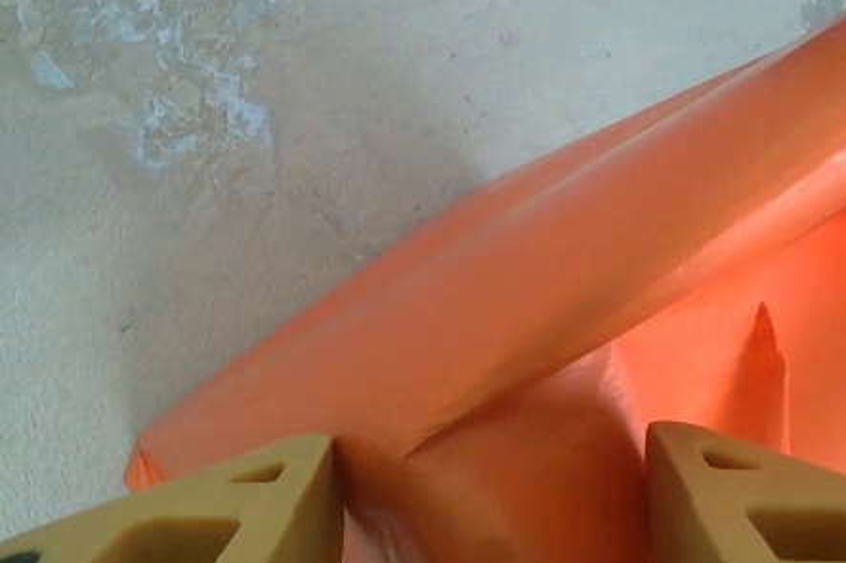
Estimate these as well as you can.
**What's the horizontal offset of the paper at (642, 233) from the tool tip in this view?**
Roughly 1.6 cm to the right for the paper at (642, 233).

